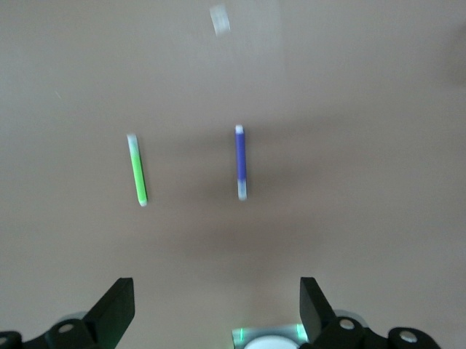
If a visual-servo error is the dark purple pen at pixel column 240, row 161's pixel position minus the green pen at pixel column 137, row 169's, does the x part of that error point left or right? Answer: Right
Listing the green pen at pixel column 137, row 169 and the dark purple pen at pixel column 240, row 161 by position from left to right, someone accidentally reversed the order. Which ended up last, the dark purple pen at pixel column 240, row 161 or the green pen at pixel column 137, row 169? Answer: The green pen
